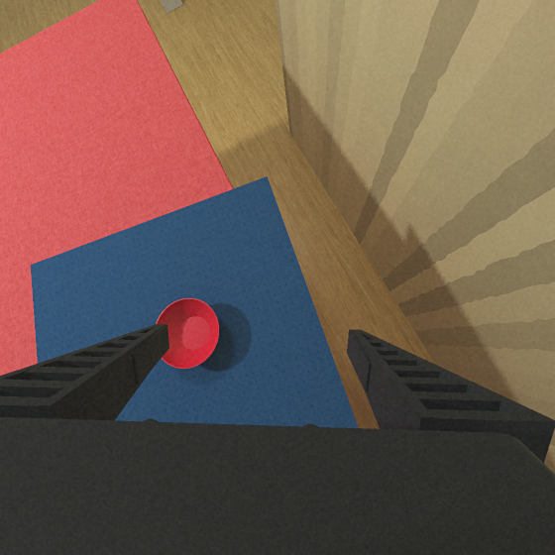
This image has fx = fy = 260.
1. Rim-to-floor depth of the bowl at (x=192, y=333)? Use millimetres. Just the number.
27
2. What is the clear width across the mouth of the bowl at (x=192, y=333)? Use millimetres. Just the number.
94
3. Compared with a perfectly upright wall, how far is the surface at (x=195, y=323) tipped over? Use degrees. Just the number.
90
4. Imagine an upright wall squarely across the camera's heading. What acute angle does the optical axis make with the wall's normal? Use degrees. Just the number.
75
